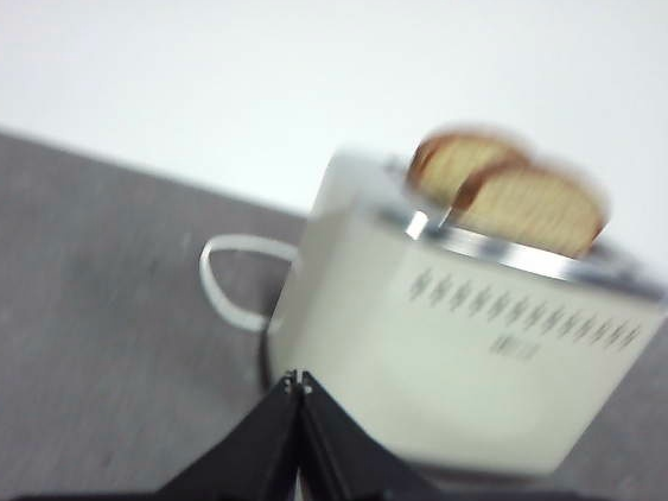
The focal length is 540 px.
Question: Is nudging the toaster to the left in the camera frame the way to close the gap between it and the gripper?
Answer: yes

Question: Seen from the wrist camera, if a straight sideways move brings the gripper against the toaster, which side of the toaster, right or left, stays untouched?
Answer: right

